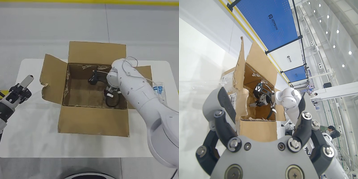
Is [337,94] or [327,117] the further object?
[327,117]

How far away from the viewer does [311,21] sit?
5.356 meters

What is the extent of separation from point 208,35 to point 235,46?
0.521 meters

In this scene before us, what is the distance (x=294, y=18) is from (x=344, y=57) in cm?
480.5

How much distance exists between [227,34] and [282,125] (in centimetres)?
275.4

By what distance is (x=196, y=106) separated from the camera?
28.1cm

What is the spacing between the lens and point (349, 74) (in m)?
4.727

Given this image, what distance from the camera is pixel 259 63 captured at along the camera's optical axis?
413mm

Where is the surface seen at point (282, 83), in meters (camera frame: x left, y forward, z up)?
(-0.681, 3.886, 0.292)

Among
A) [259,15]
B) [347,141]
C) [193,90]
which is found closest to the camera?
[193,90]

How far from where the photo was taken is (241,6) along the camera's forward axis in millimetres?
1549

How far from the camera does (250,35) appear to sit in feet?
6.578

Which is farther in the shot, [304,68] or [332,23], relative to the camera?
[332,23]

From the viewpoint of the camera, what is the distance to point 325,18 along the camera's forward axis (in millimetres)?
4839

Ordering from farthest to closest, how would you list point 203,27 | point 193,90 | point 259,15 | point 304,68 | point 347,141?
point 347,141 > point 304,68 > point 259,15 > point 203,27 > point 193,90

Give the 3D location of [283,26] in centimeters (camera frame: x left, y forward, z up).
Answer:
(-38.4, 196.9, 157.2)

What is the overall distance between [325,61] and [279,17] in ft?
16.776

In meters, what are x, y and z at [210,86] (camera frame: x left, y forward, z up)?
(0.258, 0.341, 0.013)

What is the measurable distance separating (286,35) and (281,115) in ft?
7.791

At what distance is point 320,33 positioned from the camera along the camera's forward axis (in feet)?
17.837

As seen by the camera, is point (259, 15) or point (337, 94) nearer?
point (259, 15)

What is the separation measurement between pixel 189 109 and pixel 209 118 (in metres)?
0.284

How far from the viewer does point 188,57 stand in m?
0.283
